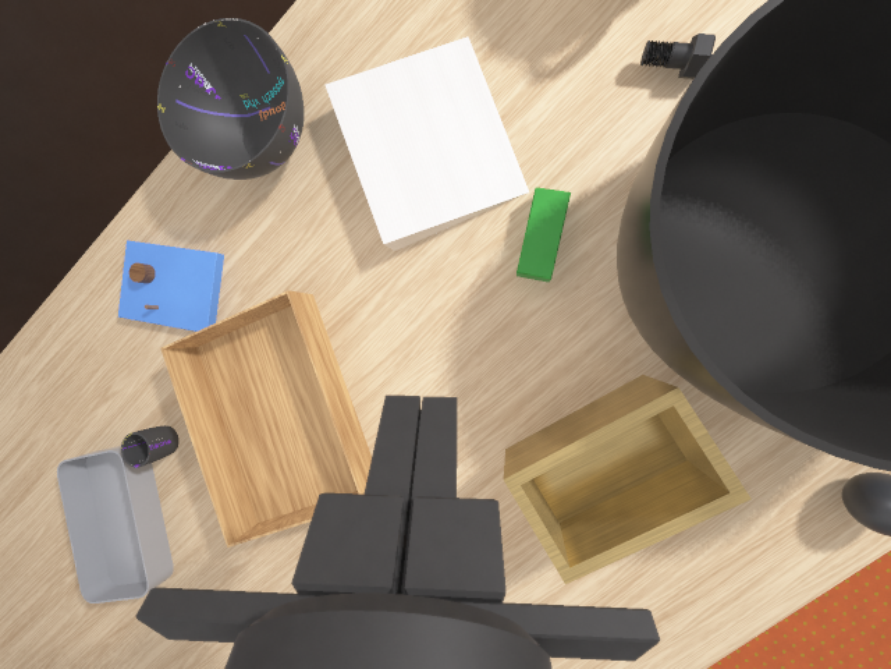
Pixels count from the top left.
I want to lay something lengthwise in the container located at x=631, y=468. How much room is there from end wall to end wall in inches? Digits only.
4.3
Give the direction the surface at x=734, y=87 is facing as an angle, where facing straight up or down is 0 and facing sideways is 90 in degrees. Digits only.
82
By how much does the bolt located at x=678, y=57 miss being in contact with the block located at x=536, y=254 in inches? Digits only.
4.3
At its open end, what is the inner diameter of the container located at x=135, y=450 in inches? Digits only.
1.1
